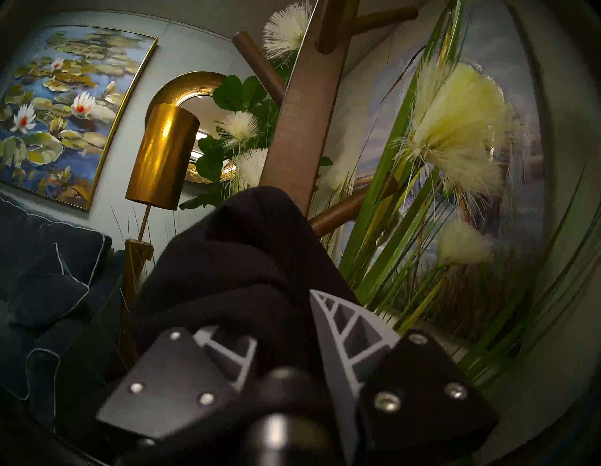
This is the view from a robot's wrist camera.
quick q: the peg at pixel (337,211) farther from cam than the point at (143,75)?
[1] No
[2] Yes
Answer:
[1] No
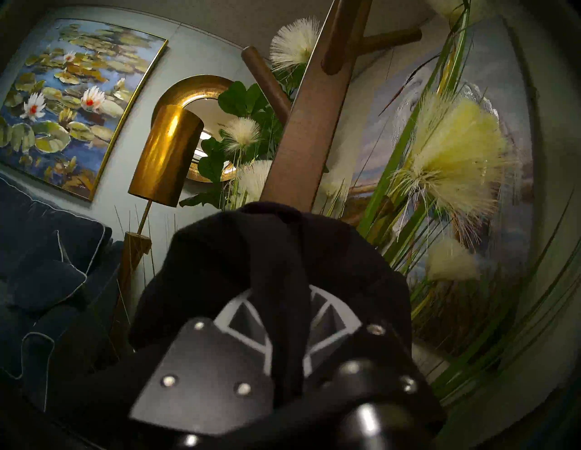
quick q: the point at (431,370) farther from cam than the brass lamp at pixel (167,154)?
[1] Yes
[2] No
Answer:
[2] No
